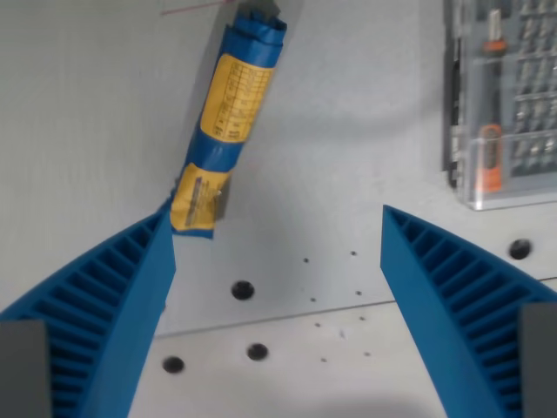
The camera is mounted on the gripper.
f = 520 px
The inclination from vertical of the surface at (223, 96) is 65°.
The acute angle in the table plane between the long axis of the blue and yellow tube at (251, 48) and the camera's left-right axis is 69°.
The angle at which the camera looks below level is 64°.
